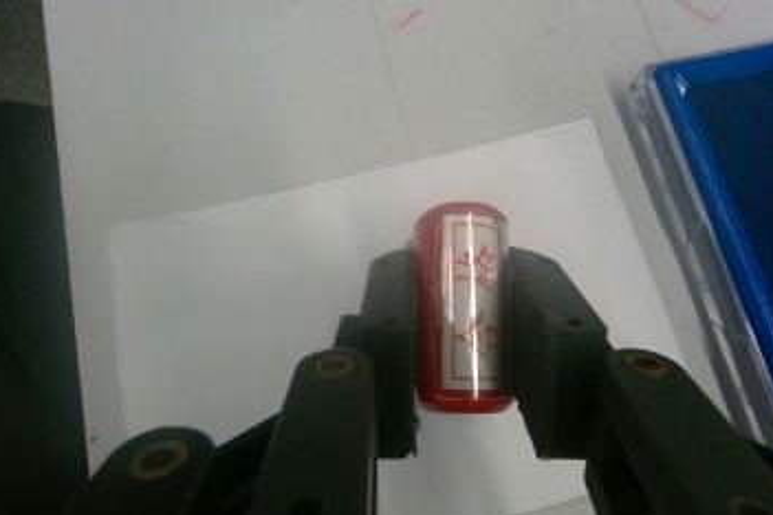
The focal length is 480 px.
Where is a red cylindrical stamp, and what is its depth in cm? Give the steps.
Position in the image: (465, 384)
Endpoints: (461, 203), (465, 412)
Size in pixels = √((465 − 461)² + (412 − 203)²) = 209 px
Real size ≈ 4.0 cm
Distance from the camera = focal length × real size / size in pixels = 480 × 4.0 / 209 = 9.2 cm
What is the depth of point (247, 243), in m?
0.140
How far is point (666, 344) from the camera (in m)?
0.139
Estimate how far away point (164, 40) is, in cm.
15.7
